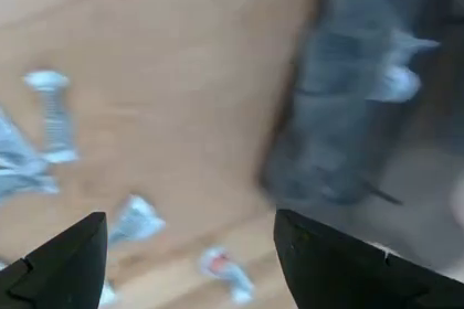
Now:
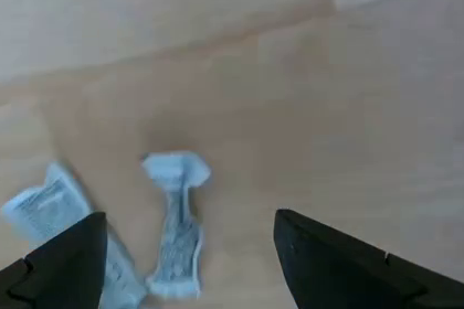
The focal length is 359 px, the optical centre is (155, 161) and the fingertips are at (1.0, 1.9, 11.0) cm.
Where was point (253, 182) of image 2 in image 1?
[92, 82]
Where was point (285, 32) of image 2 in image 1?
[85, 4]
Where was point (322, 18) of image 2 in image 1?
out of view
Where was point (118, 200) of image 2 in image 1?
[14, 101]
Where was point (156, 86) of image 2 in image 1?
[23, 36]
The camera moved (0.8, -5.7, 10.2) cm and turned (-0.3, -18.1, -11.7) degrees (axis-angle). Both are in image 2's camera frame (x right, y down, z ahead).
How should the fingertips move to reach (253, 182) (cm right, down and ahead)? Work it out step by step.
Same point in image 1: (92, 82)
Lens distortion: small
With the camera's turn undone = (92, 82) rotated by (0.3, 18.1, 11.7) degrees = (223, 80)
Disparity in y = 80 - 182 = -102 px
Pixels from centre = 80 - 161 = -81 px
Depth = (focal length * move down - pixels from centre * move ahead) / disparity = (359 * (-5.7) - (-81) * 10.2) / (-102) = (-2046.3 - (-826.2)) / (-102) = -1220.1 / (-102) = 12.0 cm
Right of the camera = (x - centre x) * depth / focal length = (253 - 155) * 12.0 / 359 = 3.3 cm
Down from the camera = (y - centre y) * depth / focal length = (182 - 161) * 12.0 / 359 = 0.7 cm
Offset = (right, down, depth) - fingertips = (3.3, 0.7, 12.0) - (1.0, 1.9, 11.0) = (2.3, -1.2, 1.0) cm
Between the fingers? maybe
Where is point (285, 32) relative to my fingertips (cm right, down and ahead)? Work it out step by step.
Same point in image 1: (85, 4)
Lens distortion: small
With the camera's turn undone = (85, 4) rotated by (0.3, 18.1, 11.7) degrees = (232, 2)
Disparity in x = 232 - 285 = -53 px
Pixels from centre = 232 - 155 = 77 px
Depth = (focal length * move right - pixels from centre * move ahead) / disparity = (359 * 0.8 - 77 * 10.2) / (-53) = (287.2 - 785.4) / (-53) = -498.2 / (-53) = 9.4 cm
Right of the camera = (x - centre x) * depth / focal length = (285 - 155) * 9.4 / 359 = 3.4 cm
Down from the camera = (y - centre y) * depth / focal length = (32 - 161) * 9.4 / 359 = -3.4 cm
Offset = (right, down, depth) - fingertips = (3.4, -3.4, 9.4) - (1.0, 1.9, 11.0) = (2.4, -5.3, -1.6) cm
Between the fingers? no
